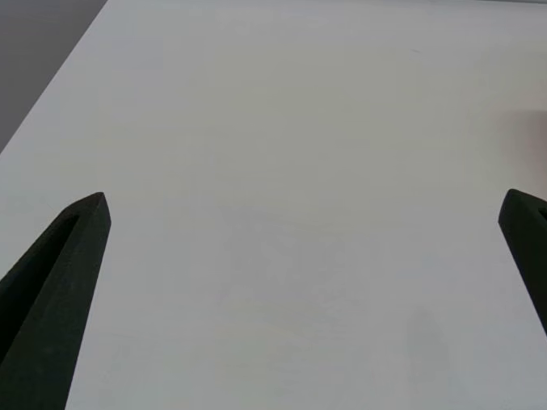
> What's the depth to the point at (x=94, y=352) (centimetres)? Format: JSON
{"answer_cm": 30.2}
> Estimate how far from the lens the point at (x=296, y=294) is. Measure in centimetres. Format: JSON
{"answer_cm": 33.9}
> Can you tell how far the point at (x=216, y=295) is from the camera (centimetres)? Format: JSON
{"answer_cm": 33.6}
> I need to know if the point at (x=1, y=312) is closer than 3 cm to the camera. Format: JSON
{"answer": false}
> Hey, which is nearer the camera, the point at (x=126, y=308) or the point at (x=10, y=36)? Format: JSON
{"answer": "point at (x=126, y=308)"}
